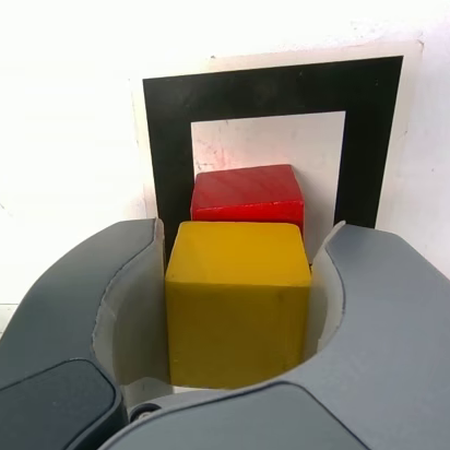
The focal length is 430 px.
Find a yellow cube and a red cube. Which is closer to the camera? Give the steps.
Yellow cube: at (240, 300), depth ≈ 11.9 cm
Red cube: at (249, 196), depth ≈ 15.8 cm
Comparison: 11.9 < 15.8
Answer: yellow cube
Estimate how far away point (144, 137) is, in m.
0.181
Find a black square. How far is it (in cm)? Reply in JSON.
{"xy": [274, 90], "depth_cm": 16.6}
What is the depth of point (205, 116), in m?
0.174
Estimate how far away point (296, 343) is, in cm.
12.1
